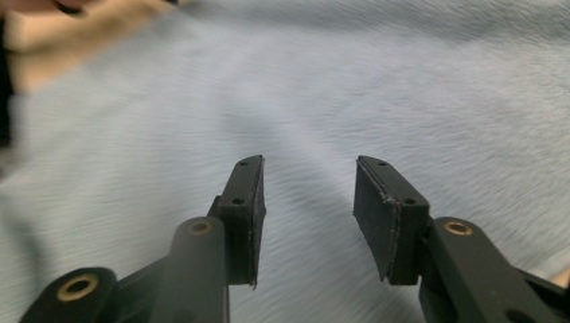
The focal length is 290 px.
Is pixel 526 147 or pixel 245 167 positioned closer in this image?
pixel 245 167

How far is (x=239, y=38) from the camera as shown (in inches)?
10.50

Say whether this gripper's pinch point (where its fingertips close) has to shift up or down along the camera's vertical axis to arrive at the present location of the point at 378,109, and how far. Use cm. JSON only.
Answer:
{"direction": "up", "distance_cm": 4.0}

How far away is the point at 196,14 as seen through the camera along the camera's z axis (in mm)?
306

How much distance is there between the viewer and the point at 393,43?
0.718 feet

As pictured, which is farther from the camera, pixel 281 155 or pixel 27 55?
pixel 27 55

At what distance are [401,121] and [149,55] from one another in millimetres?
242

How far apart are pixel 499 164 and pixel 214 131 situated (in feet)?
0.584

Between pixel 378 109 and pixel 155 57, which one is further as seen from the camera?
pixel 155 57

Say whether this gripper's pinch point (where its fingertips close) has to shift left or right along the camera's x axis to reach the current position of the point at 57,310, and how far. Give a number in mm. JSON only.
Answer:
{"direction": "left", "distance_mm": 48}

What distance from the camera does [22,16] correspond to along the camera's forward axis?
39.6cm

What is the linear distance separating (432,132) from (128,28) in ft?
1.072

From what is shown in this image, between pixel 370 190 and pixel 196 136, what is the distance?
6.23 inches

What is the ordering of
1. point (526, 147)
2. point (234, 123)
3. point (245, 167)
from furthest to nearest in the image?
point (234, 123), point (526, 147), point (245, 167)

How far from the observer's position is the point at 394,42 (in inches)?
8.62

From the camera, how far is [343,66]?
219 mm

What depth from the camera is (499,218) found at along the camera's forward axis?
14.1 centimetres

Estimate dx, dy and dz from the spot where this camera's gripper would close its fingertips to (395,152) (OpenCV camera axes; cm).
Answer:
(5.7, -1.2, 6.0)

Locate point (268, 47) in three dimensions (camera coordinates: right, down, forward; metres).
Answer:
(-0.014, -0.097, 0.250)

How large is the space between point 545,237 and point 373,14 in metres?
0.195

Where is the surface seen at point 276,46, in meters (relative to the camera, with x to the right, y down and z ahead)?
(-0.007, -0.098, 0.249)

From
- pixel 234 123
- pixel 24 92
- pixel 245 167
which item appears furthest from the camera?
pixel 24 92

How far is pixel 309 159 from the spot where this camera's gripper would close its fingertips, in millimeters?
72

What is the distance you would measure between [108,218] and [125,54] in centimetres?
18.3

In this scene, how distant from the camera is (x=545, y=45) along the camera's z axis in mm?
186

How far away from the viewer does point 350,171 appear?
173mm

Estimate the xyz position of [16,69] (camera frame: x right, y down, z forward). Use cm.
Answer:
(-29.9, -10.3, 32.5)
